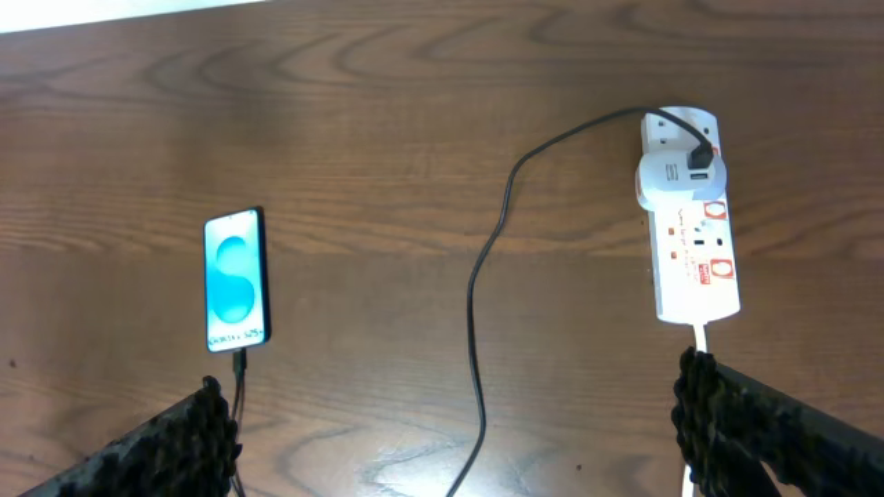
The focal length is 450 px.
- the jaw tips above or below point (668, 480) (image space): above
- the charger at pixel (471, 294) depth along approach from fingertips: 323 mm
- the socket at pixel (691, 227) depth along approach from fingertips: 304 mm
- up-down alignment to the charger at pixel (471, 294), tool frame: 163 mm down
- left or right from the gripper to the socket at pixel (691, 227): right
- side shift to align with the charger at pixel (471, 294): 32 mm right
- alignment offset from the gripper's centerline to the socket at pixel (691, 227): 227 mm right and 80 mm down
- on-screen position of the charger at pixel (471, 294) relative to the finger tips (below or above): above
